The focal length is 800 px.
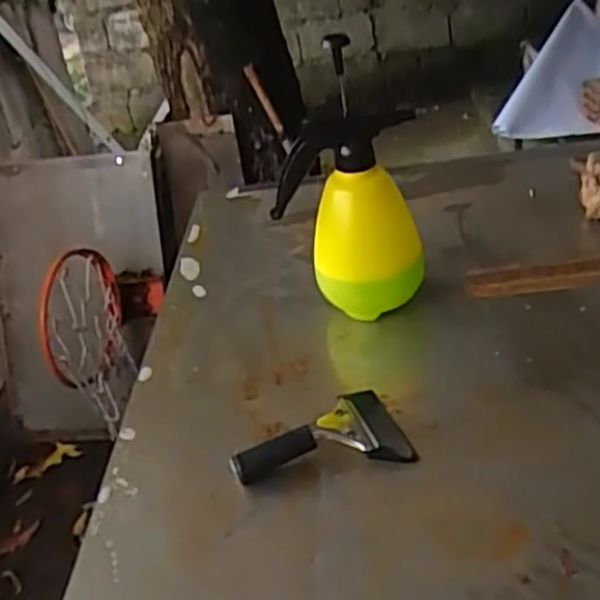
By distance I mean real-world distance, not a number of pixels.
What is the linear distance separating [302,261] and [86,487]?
1150mm

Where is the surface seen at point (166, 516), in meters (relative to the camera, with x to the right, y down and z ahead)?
(-0.133, 0.217, 0.823)

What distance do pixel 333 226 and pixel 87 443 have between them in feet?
4.835

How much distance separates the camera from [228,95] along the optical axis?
222.9 centimetres

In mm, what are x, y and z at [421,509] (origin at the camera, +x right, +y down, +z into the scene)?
(116, 200, 765)

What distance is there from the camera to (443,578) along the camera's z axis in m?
0.692

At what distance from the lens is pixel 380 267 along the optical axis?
101.3 centimetres

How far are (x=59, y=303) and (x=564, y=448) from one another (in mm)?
1340

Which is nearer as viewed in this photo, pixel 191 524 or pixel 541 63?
pixel 191 524

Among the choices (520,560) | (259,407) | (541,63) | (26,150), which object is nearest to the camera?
(520,560)

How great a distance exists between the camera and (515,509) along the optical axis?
0.742 meters

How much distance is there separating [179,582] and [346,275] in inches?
17.10

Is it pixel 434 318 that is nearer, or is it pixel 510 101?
pixel 434 318

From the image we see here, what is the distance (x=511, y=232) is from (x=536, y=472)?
0.529 meters

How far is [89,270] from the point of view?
1974mm

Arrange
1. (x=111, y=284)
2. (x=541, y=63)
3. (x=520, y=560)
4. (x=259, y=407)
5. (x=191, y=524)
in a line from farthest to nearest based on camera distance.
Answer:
(x=111, y=284), (x=541, y=63), (x=259, y=407), (x=191, y=524), (x=520, y=560)

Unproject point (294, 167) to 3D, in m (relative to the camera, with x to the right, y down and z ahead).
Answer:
(-0.006, -0.171, 1.034)

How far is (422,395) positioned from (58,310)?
115.5 cm

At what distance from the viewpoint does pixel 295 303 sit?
1130 mm

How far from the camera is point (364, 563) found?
0.722 metres

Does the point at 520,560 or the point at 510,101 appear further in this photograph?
the point at 510,101

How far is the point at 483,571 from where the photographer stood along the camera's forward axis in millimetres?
691

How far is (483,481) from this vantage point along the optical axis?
0.783 meters
